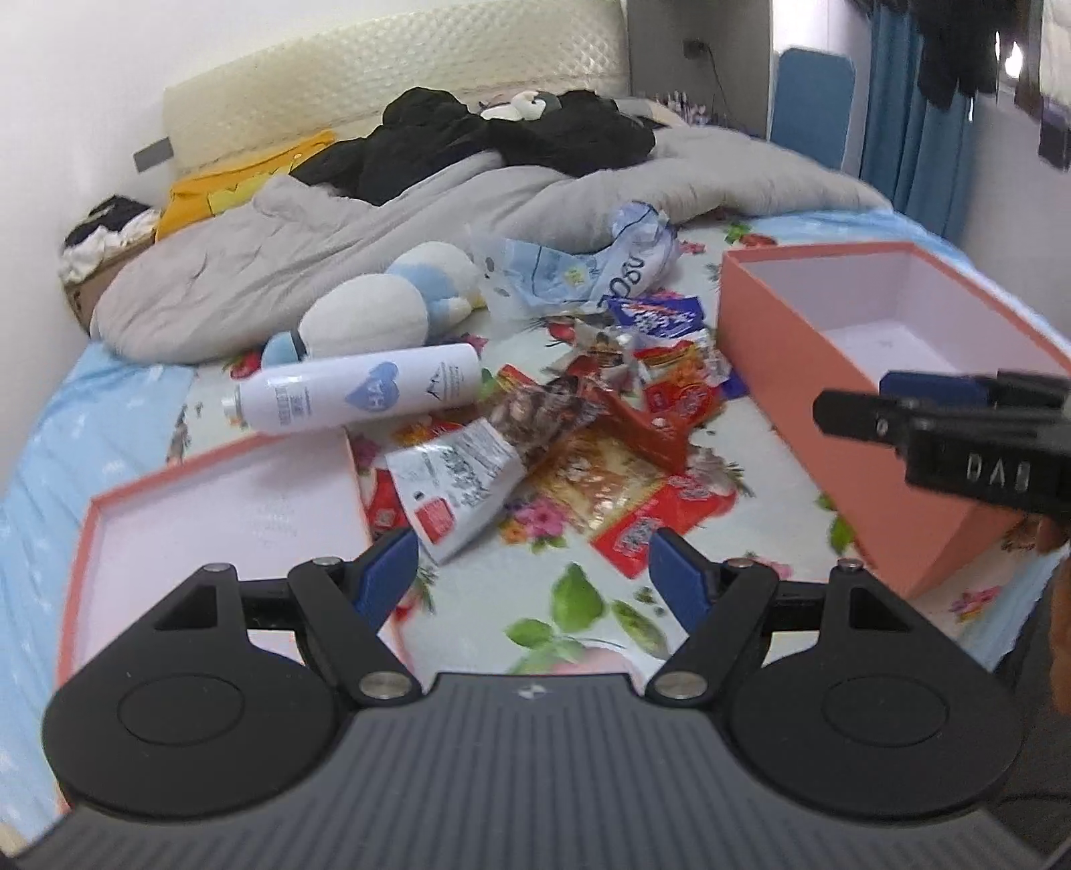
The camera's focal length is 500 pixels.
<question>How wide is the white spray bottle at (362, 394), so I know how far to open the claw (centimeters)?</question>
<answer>6 centimeters</answer>
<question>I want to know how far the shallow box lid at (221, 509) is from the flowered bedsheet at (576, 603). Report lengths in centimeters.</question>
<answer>33 centimeters</answer>
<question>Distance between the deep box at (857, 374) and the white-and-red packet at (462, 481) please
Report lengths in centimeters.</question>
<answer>30 centimeters</answer>
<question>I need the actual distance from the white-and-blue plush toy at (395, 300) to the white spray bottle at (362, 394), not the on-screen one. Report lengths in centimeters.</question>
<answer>11 centimeters</answer>
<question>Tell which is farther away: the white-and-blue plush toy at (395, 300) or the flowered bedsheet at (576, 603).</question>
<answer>The white-and-blue plush toy</answer>
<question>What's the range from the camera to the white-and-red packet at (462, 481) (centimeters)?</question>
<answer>37 centimeters</answer>
